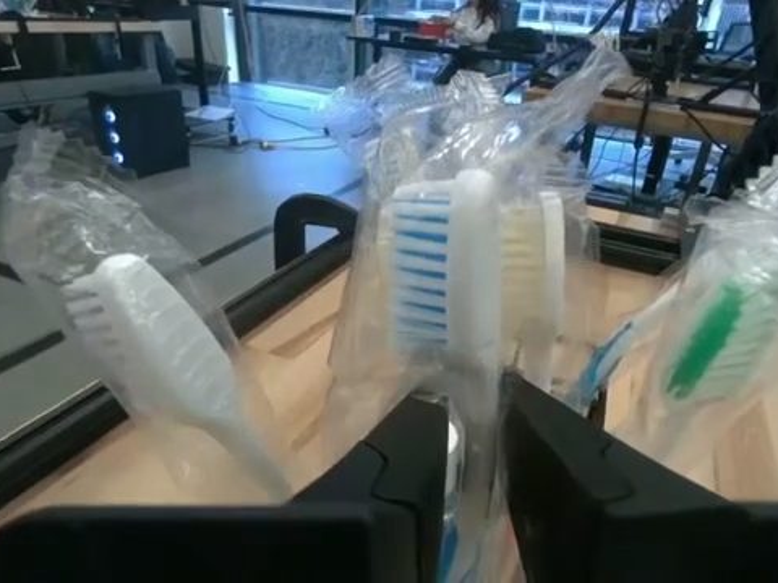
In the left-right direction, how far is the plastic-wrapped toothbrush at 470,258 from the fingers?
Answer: left: 0.1in
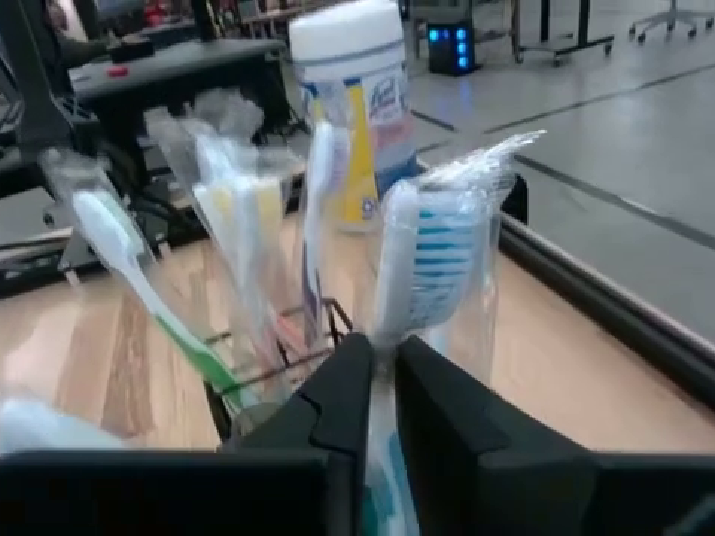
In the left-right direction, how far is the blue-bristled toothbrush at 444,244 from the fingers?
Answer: right: 0.6in
